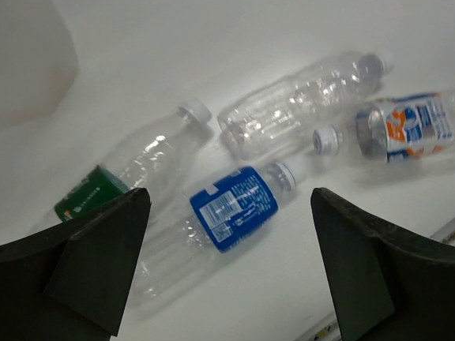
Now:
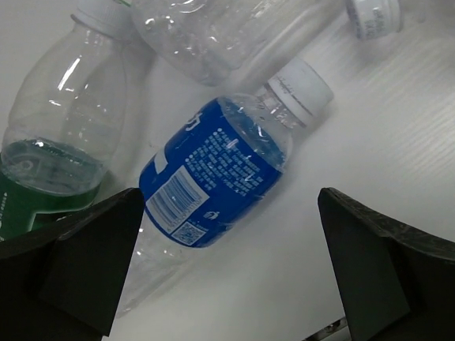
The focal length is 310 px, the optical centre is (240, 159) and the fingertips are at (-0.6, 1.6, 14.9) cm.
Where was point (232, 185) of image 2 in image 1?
[255, 206]
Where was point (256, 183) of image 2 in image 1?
[267, 208]
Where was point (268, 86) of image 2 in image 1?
[275, 165]
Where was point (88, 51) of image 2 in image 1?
[178, 125]
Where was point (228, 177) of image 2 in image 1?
[255, 200]
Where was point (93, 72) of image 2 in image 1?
[174, 135]
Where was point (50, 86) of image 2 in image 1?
[148, 135]
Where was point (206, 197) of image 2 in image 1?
[240, 209]
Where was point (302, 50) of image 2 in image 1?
[288, 157]
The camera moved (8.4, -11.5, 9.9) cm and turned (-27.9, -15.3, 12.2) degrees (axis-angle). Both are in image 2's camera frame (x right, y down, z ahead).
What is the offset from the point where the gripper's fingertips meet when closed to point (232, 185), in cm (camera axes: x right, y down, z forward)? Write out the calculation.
In image 1: (255, 206)
Lens distortion: small
Corrected for the turn = (255, 206) rotated by (27.9, 15.3, -12.2) degrees = (339, 34)
Disparity in y = 34 − 185 = -151 px
Pixels from centre = 34 − 159 = -125 px
Depth = (focal length × move down − pixels from centre × move ahead) ÷ disparity = (310 × (-11.5) − (-125) × 9.9) ÷ (-151) = (-3565 − (-1237.5)) ÷ (-151) = -2327.5 ÷ (-151) = 15.4 cm
Right of the camera = (x − centre x) × depth ÷ focal length = (232 − 240) × 15.4 ÷ 310 = -0.4 cm
Down from the camera = (y − centre y) × depth ÷ focal length = (185 − 159) × 15.4 ÷ 310 = 1.3 cm
From the fingertips = (right, down, depth) − fingertips = (-0.4, 1.3, 15.4) − (-0.6, 1.6, 14.9) = (0.2, -0.3, 0.5) cm
Between the fingers? maybe
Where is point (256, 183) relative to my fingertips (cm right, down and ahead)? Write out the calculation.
In image 1: (267, 208)
Lens distortion: small
Corrected for the turn = (267, 208) rotated by (27.9, 15.3, -12.2) degrees = (353, 33)
Disparity in y = 33 − 183 = -150 px
Pixels from centre = 33 − 159 = -126 px
Depth = (focal length × move down − pixels from centre × move ahead) ÷ disparity = (310 × (-11.5) − (-126) × 9.9) ÷ (-150) = (-3565 − (-1247.4)) ÷ (-150) = -2317.6 ÷ (-150) = 15.5 cm
Right of the camera = (x − centre x) × depth ÷ focal length = (256 − 240) × 15.5 ÷ 310 = 0.8 cm
Down from the camera = (y − centre y) × depth ÷ focal length = (183 − 159) × 15.5 ÷ 310 = 1.2 cm
From the fingertips = (right, down, depth) − fingertips = (0.8, 1.2, 15.5) − (-0.6, 1.6, 14.9) = (1.4, -0.4, 0.6) cm
Between the fingers? maybe
